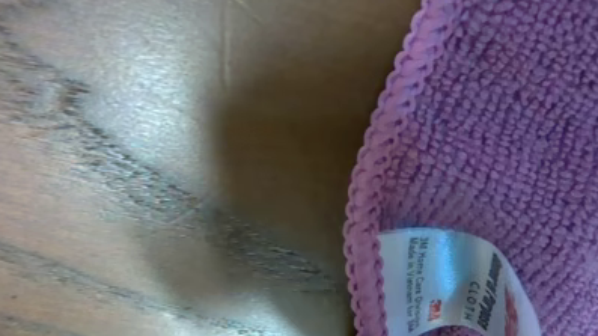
the surface at (562, 211) observed depth	70 millimetres
the surface at (309, 26) camera range	67 millimetres
the surface at (309, 26) to the surface at (562, 211) straight line	46 millimetres
the surface at (402, 225) depth value	73 millimetres
camera depth of the surface at (452, 211)	71 millimetres
straight-line distance the surface at (41, 321) to the surface at (238, 106)	54 millimetres
closer to camera (the surface at (41, 321) vs the surface at (181, 36))	The surface at (181, 36)
